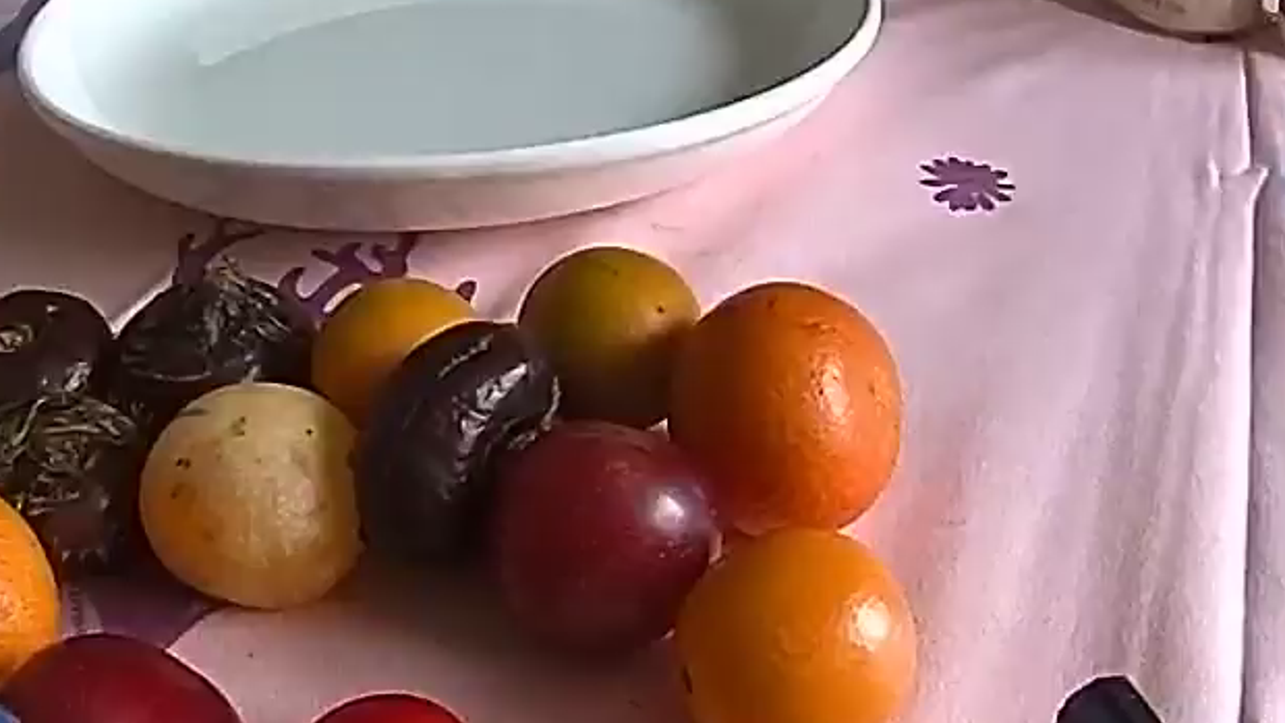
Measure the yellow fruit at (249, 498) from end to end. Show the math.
Real size ≈ 3.9 cm
Edge pixels: (249, 384), (249, 605)
Apparent size = 605 − 384 = 221 px
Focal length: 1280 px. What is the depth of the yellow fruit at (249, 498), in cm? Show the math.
Distance = focal length × real size / apparent size = 1280 × 3.9 / 221 = 22.6 cm
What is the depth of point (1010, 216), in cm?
31.6
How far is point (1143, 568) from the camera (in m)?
0.21
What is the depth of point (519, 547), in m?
0.20
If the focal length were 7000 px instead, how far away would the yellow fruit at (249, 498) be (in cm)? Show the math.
Distance = focal length × real size / apparent size = 7000 × 3.9 / 221 = 123.5 cm
